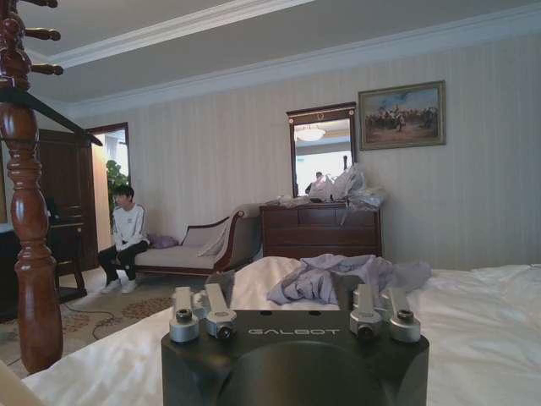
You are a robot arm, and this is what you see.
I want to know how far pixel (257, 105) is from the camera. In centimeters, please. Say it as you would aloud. Three hundred eighty-seven centimetres
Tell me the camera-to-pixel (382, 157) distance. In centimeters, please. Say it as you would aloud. Three hundred forty centimetres
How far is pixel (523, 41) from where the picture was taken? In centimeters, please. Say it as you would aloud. Two hundred ninety-two centimetres
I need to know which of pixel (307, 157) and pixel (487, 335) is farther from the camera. Pixel (307, 157)
